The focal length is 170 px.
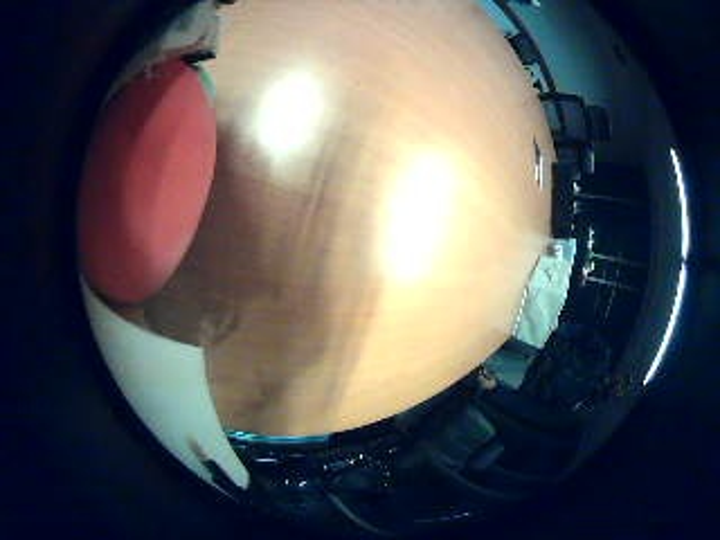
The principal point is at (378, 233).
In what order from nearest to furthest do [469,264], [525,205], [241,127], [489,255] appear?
[241,127]
[469,264]
[489,255]
[525,205]

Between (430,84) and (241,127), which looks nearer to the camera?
(241,127)

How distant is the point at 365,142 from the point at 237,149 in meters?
0.09

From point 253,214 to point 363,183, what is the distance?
8.0cm

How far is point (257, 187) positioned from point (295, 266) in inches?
2.27

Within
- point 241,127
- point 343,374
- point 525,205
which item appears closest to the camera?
point 241,127

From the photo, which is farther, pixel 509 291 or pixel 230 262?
pixel 509 291

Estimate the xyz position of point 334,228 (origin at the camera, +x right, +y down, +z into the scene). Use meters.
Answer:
(-0.033, -0.001, 0.117)

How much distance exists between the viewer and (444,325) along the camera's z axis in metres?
0.21

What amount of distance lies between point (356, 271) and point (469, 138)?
8.25 inches

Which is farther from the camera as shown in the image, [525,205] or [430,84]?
[525,205]

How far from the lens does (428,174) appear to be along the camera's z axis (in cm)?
15.6

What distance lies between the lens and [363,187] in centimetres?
12.4

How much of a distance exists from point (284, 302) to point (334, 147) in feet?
0.38

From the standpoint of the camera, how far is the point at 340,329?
13.1cm

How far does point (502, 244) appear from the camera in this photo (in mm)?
280

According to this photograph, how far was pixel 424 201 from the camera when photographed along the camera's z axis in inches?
6.19

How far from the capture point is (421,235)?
0.531 feet

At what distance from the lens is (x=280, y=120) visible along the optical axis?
8.7 centimetres

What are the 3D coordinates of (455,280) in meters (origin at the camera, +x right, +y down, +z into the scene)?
(0.100, 0.067, 0.206)

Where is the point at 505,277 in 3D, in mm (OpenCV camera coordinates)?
(285, 111, 320)

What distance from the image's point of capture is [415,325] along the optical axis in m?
0.18

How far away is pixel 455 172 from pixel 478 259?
0.14m
